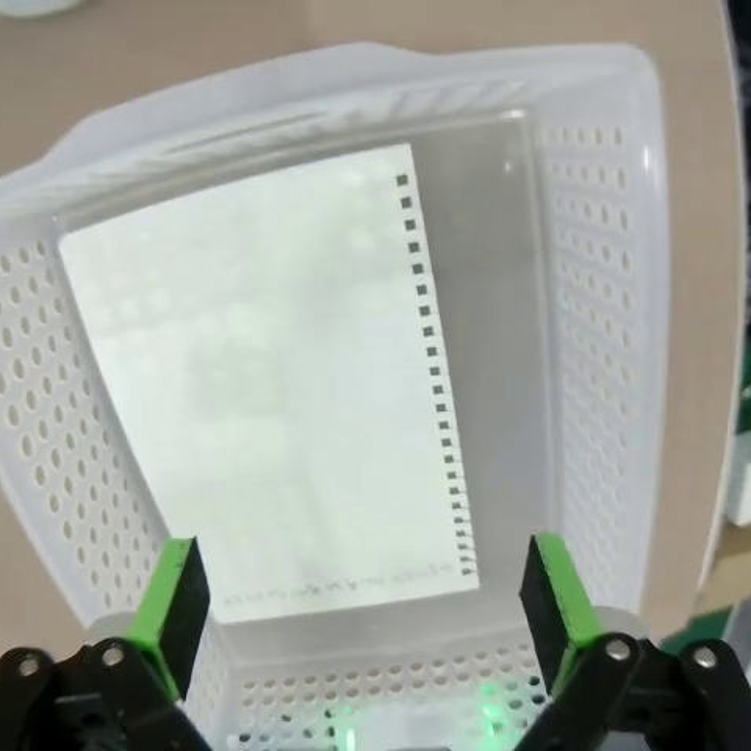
### Any idea how wide the paper is?
Approximately 14 cm.

### What distance is the basket from the camera at?
The depth is 16 cm.

### Quick one: depth of the paper?
Approximately 23 cm.

